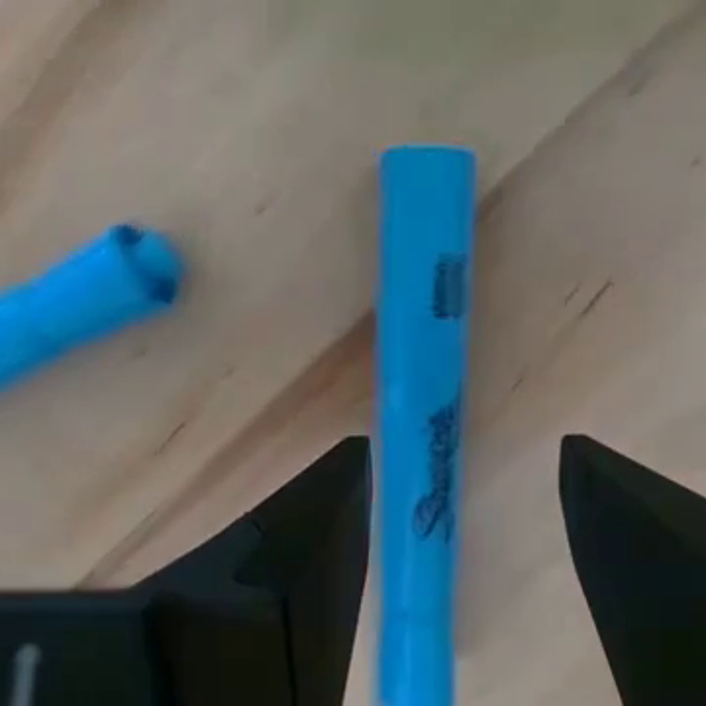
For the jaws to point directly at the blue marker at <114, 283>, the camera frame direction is up.
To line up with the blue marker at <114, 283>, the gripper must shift left.
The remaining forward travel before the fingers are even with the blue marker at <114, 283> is 19mm.
